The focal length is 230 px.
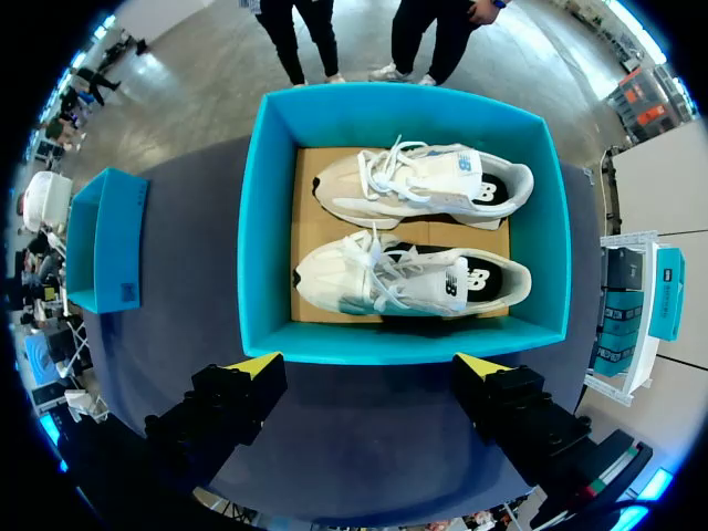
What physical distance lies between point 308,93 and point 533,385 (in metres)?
0.317

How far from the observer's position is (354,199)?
27.1cm

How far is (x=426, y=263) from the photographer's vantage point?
0.773 ft

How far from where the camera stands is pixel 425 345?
0.763ft

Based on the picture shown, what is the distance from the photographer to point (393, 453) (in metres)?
0.345

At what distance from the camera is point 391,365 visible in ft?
1.129

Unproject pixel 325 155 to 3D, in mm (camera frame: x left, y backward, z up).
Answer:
(69, -332, 185)

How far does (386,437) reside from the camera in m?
0.345

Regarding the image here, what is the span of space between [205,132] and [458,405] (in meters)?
1.881

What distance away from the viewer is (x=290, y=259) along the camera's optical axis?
0.335 m

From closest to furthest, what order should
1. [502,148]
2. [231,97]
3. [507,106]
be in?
[507,106], [502,148], [231,97]

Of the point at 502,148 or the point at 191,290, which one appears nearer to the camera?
the point at 502,148

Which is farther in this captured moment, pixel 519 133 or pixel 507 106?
pixel 519 133

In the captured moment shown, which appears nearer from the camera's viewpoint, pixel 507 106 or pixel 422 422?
pixel 507 106

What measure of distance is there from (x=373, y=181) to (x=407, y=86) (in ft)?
0.410

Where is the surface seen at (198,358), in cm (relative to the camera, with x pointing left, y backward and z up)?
(33.4, -34.2, -17.0)

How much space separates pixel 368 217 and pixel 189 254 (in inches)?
13.41

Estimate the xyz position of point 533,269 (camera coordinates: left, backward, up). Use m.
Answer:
(-0.238, -0.277, 0.004)

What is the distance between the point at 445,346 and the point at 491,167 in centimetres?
24.2

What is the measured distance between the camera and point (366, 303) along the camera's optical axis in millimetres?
253

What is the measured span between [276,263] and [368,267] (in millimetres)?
125

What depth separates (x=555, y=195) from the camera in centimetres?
21.5

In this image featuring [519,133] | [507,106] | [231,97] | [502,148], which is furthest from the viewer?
[231,97]
